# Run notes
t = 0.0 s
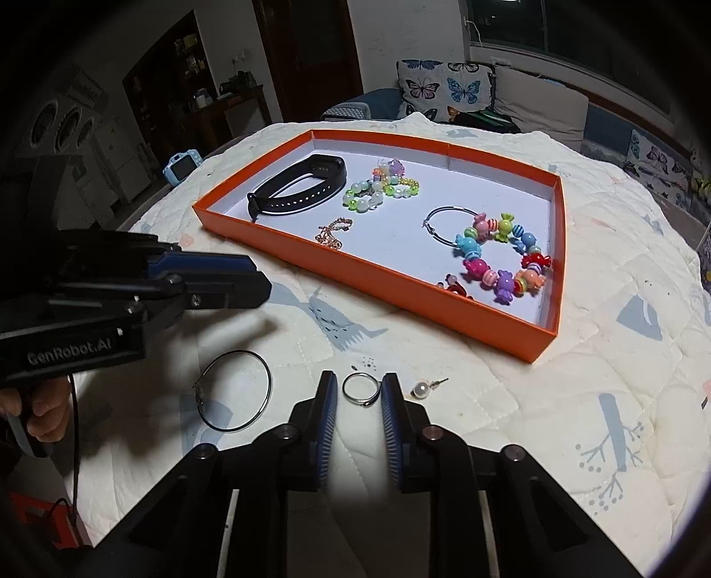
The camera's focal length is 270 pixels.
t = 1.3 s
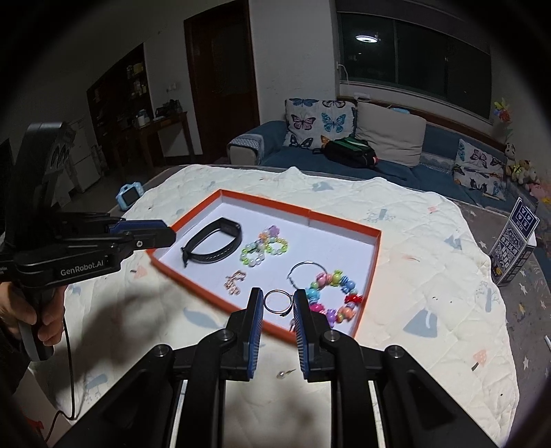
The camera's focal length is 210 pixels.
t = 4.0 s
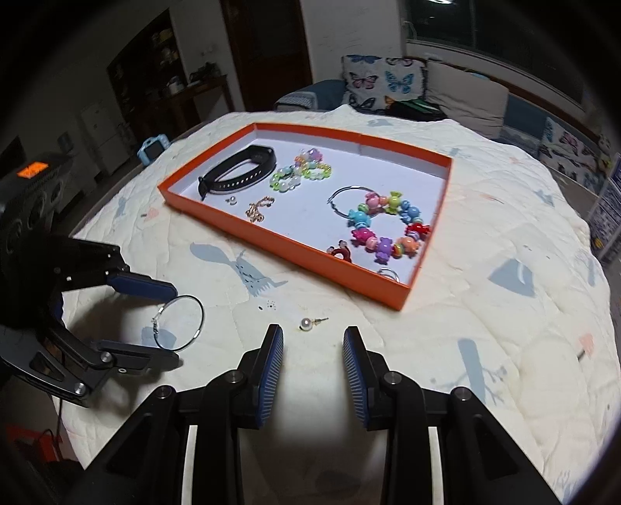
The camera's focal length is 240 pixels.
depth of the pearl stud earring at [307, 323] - 150 mm
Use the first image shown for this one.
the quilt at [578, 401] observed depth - 98 mm
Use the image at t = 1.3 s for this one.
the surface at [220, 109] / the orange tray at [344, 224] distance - 2554 mm
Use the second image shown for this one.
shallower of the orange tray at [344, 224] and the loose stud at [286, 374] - the loose stud
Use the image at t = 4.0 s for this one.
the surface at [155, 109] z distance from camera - 1628 mm
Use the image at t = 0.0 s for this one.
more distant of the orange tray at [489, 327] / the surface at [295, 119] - the surface at [295, 119]
